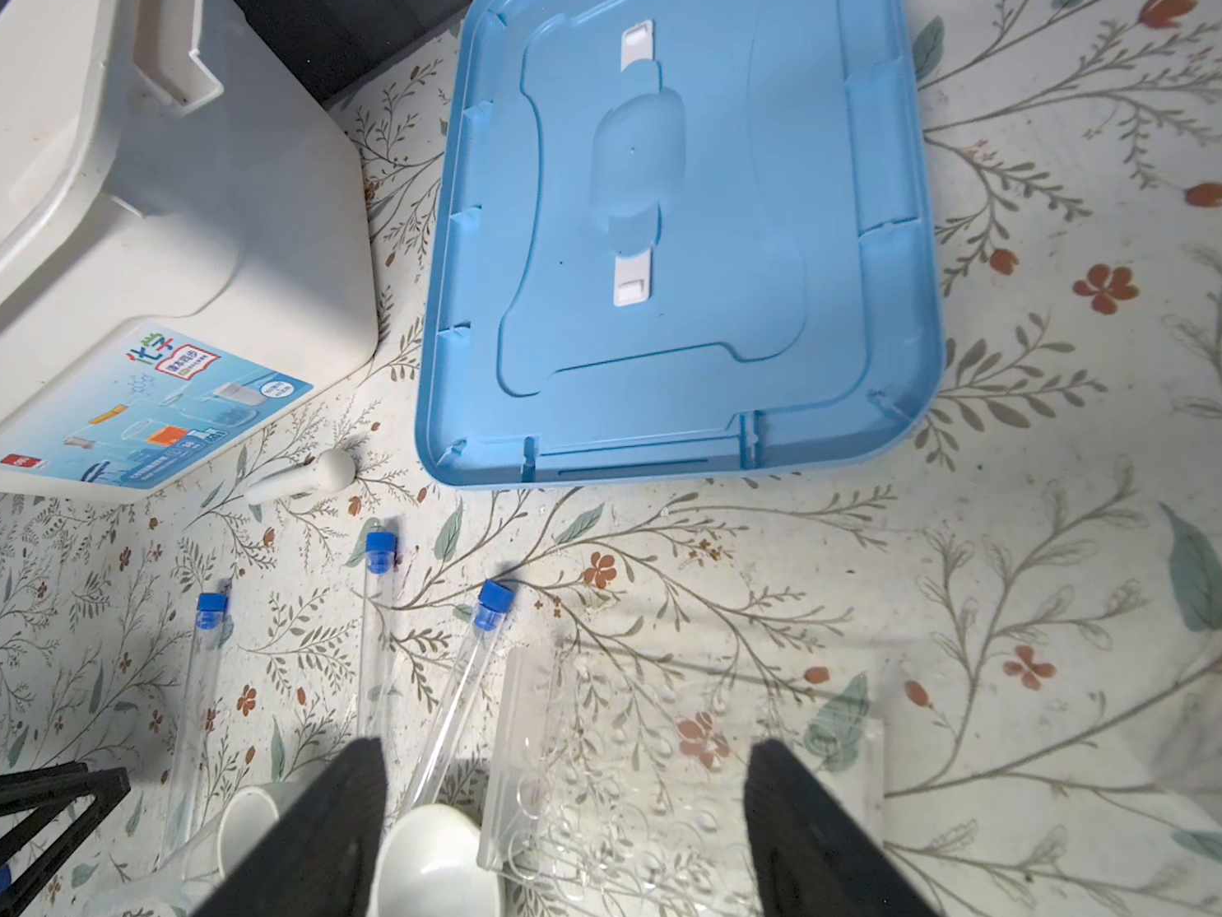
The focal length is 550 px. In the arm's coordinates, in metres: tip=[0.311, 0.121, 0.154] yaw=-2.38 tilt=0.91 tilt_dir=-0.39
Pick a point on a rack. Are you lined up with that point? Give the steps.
Rack: at (660, 787)
Going straight down, the gripper lands at: (729, 712)
Error right in the image ~ -0.029 m
Error up in the image ~ -0.026 m
Image right, in the arm's axes = (cos(yaw), sin(yaw)) = (cos(-2.38), sin(-2.38)) = (-0.724, -0.690)
Image up, in the arm's axes = (-sin(yaw), cos(yaw)) = (0.690, -0.724)
Move = error right * image right + error up * image up = -0.029 * (-0.724, -0.690) + (-0.026) * (0.690, -0.724) = (0.003, 0.039) m
Goal = tip + move = (0.311, 0.121) + (0.003, 0.039) = (0.314, 0.160) m
Distance to move = sqrt(0.003**2 + 0.039**2) = 0.039 m
Lined up (within 0.02 m)? 0.039 >= 0.02, so no
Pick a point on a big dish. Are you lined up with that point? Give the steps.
Big dish: at (437, 882)
Going straight down, the gripper lands at: (729, 712)
Error right in the image ~ -0.129 m
Error up in the image ~ -0.066 m
Image right, in the arm's axes = (cos(yaw), sin(yaw)) = (cos(-2.38), sin(-2.38)) = (-0.724, -0.690)
Image up, in the arm's axes = (-sin(yaw), cos(yaw)) = (0.690, -0.724)
Move = error right * image right + error up * image up = -0.129 * (-0.724, -0.690) + (-0.066) * (0.690, -0.724) = (0.048, 0.137) m
Goal = tip + move = (0.311, 0.121) + (0.048, 0.137) = (0.359, 0.258) m
Distance to move = sqrt(0.048**2 + 0.137**2) = 0.145 m
Lined up (within 0.02 m)? 0.145 >= 0.02, so no
